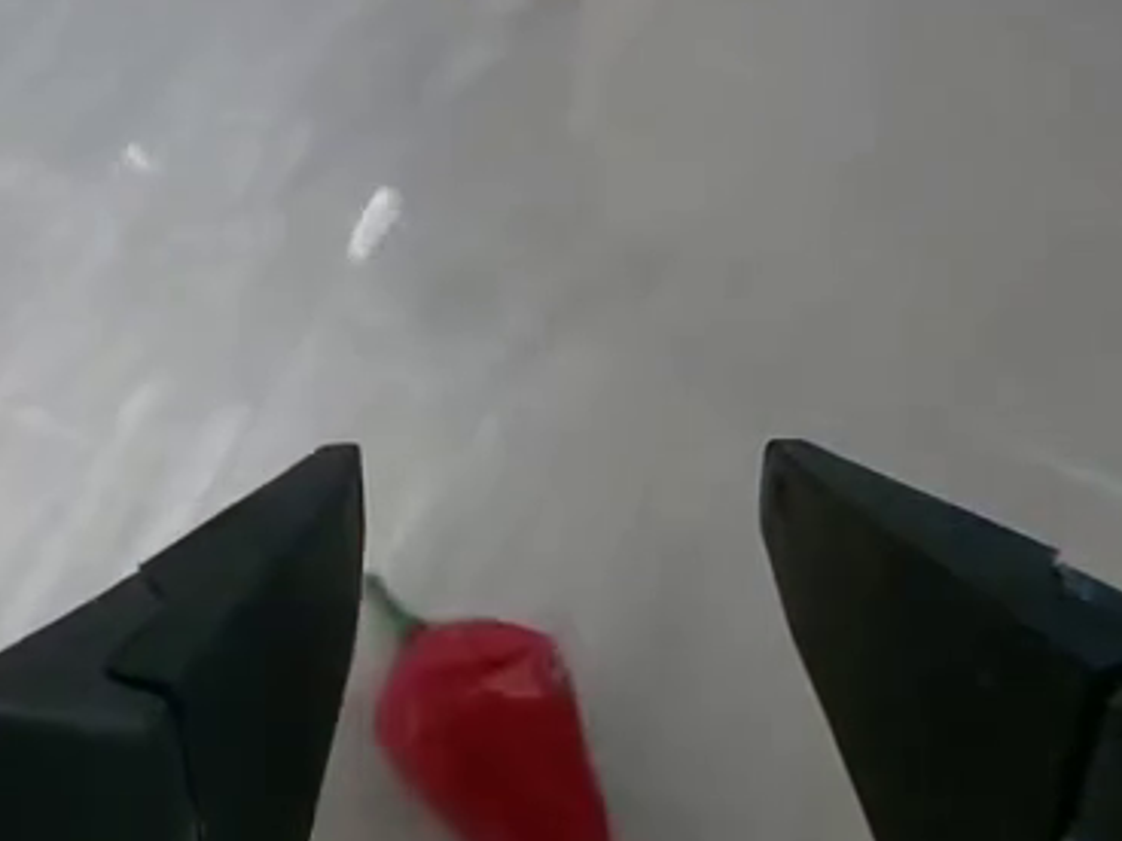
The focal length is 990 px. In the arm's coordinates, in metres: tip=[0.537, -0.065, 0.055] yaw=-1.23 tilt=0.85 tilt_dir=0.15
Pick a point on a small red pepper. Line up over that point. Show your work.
Small red pepper: pixel (477, 702)
Where the gripper would land: (473, 596)
Error right in the picture: about -0.003 m
Error up in the picture: about -0.017 m
Picture right, in the arm's axes = (cos(yaw), sin(yaw)) = (cos(-1.23), sin(-1.23)) = (0.334, -0.942)
Picture up, in the arm's axes = (-sin(yaw), cos(yaw)) = (0.942, 0.334)
Move = error right * picture right + error up * picture up = -0.003 * (0.334, -0.942) + (-0.017) * (0.942, 0.334) = (-0.017, -0.003) m
New position = tip + move = (0.537, -0.065) + (-0.017, -0.003) = (0.520, -0.068) m
Length of the move = sqrt((-0.017)^2 + (-0.003)^2) = 0.017 m
Lined up to begin with (within 0.02 m)? 0.017 < 0.02, so yes
